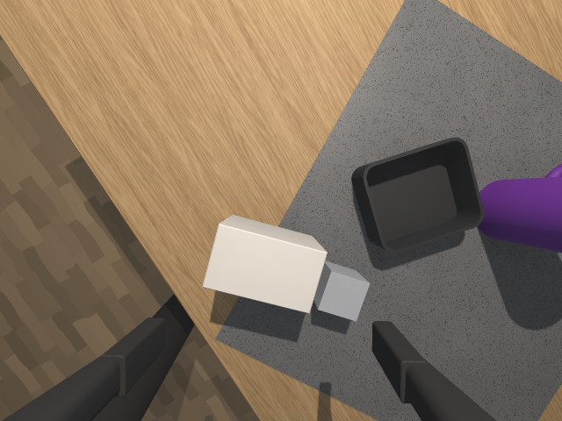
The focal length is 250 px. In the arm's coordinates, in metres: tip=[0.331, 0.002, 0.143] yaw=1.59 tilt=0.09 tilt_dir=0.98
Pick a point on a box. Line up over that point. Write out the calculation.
Box: at (265, 263)
Where the gripper would land: (268, 286)
Error right in the image ≈ -0.003 m
Error up in the image ≈ 0.019 m
Image right, in the arm's axes = (cos(yaw), sin(yaw)) = (cos(1.59), sin(1.59)) = (-0.019, 1.000)
Image up, in the arm's axes = (-sin(yaw), cos(yaw)) = (-1.000, -0.019)
Move = error right * image right + error up * image up = -0.003 * (-0.019, 1.000) + 0.019 * (-1.000, -0.019) = (-0.019, -0.003) m
Goal = tip + move = (0.331, 0.002) + (-0.019, -0.003) = (0.312, -0.001) m
Length of the move = sqrt((-0.019)^2 + (-0.003)^2) = 0.019 m
Lined up before moving (within 0.02 m)? 0.019 < 0.02, so yes
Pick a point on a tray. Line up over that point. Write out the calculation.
Tray: at (419, 196)
Where the gripper would land: (268, 286)
Error right in the image ≈ 0.161 m
Error up in the image ≈ 0.071 m
Image right, in the arm's axes = (cos(yaw), sin(yaw)) = (cos(1.59), sin(1.59)) = (-0.019, 1.000)
Image up, in the arm's axes = (-sin(yaw), cos(yaw)) = (-1.000, -0.019)
Move = error right * image right + error up * image up = 0.161 * (-0.019, 1.000) + 0.071 * (-1.000, -0.019) = (-0.074, 0.160) m
Goal = tip + move = (0.331, 0.002) + (-0.074, 0.160) = (0.257, 0.162) m
Length of the move = sqrt((-0.074)^2 + 0.160^2) = 0.176 m
Lined up before moving (within 0.02 m)? 0.176 >= 0.02, so no
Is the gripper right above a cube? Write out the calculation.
Cube: at (341, 291)
Where the gripper would land: (268, 286)
Error right in the image ≈ 0.069 m
Error up in the image ≈ -0.019 m
Image right, in the arm's axes = (cos(yaw), sin(yaw)) = (cos(1.59), sin(1.59)) = (-0.019, 1.000)
Image up, in the arm's axes = (-sin(yaw), cos(yaw)) = (-1.000, -0.019)
Move = error right * image right + error up * image up = 0.069 * (-0.019, 1.000) + (-0.019) * (-1.000, -0.019) = (0.018, 0.069) m
Goal = tip + move = (0.331, 0.002) + (0.018, 0.069) = (0.349, 0.071) m
Length of the move = sqrt(0.018^2 + 0.069^2) = 0.071 m
Lined up (within 0.02 m)? 0.071 >= 0.02, so no
